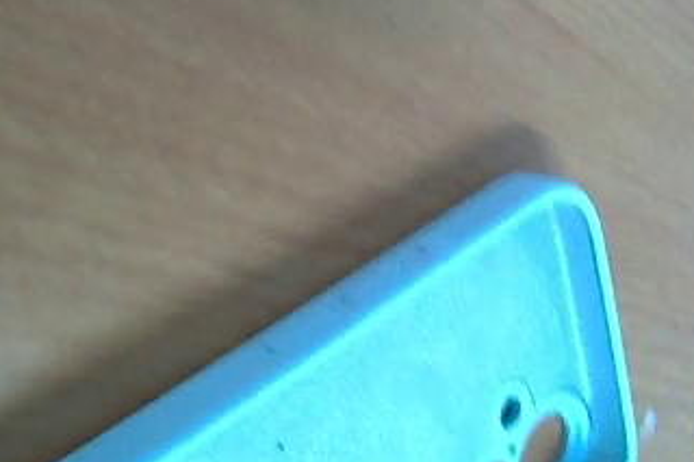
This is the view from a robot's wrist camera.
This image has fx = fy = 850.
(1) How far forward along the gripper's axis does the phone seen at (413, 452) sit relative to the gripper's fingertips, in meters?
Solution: Around 0.034 metres
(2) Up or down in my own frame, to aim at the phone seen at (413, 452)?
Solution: Down
